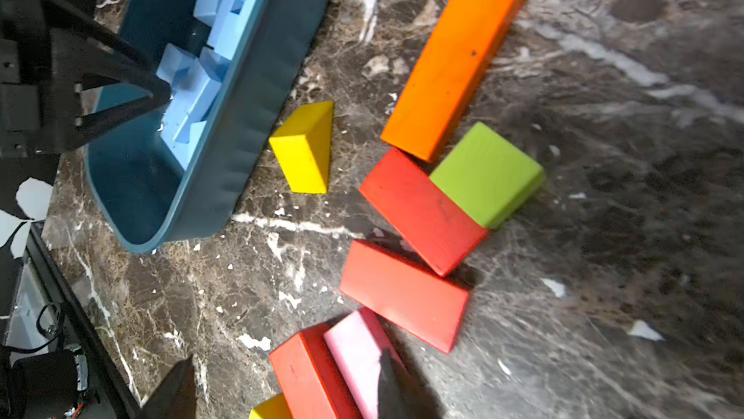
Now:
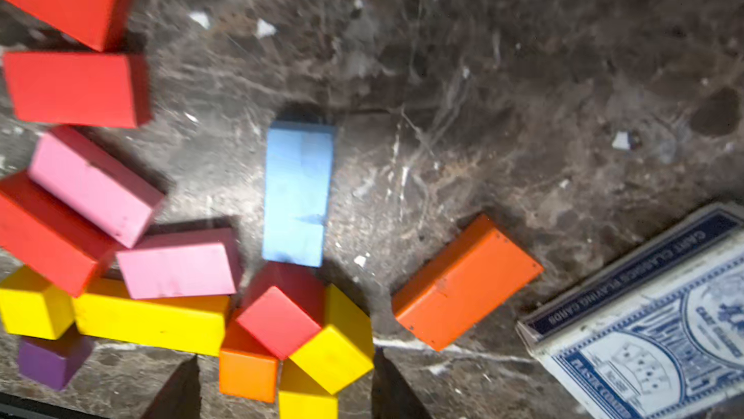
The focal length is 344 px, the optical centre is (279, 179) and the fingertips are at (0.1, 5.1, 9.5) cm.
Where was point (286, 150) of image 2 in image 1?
out of view
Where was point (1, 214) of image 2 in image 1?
[293, 356]
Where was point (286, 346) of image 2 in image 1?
out of view
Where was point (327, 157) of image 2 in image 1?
out of view
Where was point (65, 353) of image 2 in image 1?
out of view
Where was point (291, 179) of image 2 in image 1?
out of view
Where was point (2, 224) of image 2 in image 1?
[291, 365]
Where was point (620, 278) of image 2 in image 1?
out of view
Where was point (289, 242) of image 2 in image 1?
out of view
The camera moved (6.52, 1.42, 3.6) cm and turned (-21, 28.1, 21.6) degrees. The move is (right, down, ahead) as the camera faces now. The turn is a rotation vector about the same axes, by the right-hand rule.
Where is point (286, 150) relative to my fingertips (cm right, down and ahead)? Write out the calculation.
Match in image 1: out of view, so can't triangulate
Depth ≈ 14.5 cm
Right of the camera = (x − centre x) × depth ÷ focal length = (286 − 279) × 14.5 ÷ 344 = 0.3 cm
Down from the camera = (y − centre y) × depth ÷ focal length = (150 − 179) × 14.5 ÷ 344 = -1.2 cm
From the fingertips = (right, down, depth) − fingertips = (0.3, -1.2, 14.5) − (0.1, 5.1, 9.5) = (0.2, -6.3, 5.0) cm
Would closing now pinch that exact spot? no
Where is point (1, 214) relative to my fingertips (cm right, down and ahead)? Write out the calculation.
Match in image 1: (293, 356)
Lens distortion: small
Without the rotation = (293, 356) rotated by (21, -28.1, -21.6) degrees = (165, 238)
Disparity in x = 165 − 1 = 164 px
Pixels from centre = 165 − 279 = -114 px
Depth = (focal length × move right − pixels from centre × move ahead) ÷ disparity = (344 × 6.52 − (-114) × 3.6) ÷ 164 = (2242.88 − (-410.4)) ÷ 164 = 2653.28 ÷ 164 = 16.2 cm
Right of the camera ≈ -13.2 cm
Down from the camera ≈ 1.5 cm
From the fingertips = (right, down, depth) − fingertips = (-13.2, 1.5, 16.2) − (0.1, 5.1, 9.5) = (-13.3, -3.6, 6.7) cm
Would closing now pinch that exact spot? no
